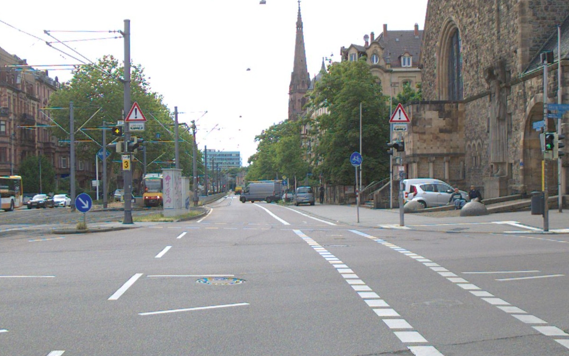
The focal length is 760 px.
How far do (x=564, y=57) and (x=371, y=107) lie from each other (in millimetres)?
30176

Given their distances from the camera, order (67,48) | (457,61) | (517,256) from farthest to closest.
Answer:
(457,61), (67,48), (517,256)

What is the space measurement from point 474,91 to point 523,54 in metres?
8.18

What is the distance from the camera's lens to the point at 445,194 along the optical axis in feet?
144

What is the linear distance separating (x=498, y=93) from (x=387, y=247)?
28.6 m

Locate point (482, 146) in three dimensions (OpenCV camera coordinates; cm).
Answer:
(1250, -192, 4844)

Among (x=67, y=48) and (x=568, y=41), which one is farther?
(x=568, y=41)

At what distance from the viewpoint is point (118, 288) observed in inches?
434

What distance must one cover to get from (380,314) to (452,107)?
44.8 meters

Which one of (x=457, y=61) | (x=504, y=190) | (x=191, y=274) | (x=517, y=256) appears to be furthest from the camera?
(x=457, y=61)

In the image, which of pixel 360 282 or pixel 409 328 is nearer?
pixel 409 328

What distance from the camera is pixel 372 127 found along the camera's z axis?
2567 inches

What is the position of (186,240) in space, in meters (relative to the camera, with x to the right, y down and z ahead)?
(-2.77, 1.67, 21.47)

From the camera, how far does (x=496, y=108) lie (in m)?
44.4

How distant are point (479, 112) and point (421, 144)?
15.3ft

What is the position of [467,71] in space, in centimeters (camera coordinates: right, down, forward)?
(1217, -675, 5122)

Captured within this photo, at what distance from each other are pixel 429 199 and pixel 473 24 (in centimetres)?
1292

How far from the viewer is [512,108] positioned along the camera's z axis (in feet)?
142

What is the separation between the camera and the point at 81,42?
99.3ft

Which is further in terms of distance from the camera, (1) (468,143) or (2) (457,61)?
(2) (457,61)

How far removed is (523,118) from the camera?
137ft

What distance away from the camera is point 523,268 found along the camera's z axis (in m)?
13.7

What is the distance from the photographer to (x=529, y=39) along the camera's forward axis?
41874 mm
